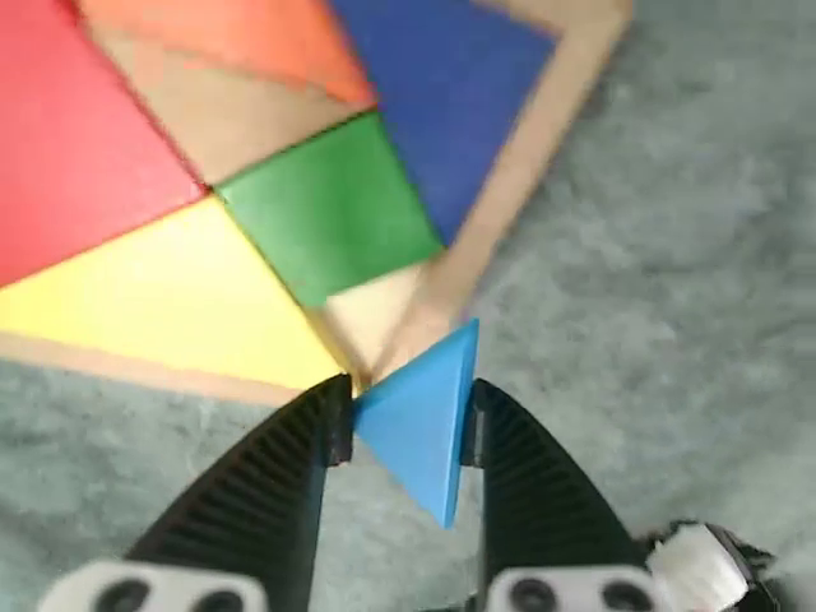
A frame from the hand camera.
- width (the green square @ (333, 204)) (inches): 1.5
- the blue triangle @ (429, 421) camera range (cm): 11.6
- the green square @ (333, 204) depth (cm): 12.5
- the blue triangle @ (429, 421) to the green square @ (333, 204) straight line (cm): 5.0
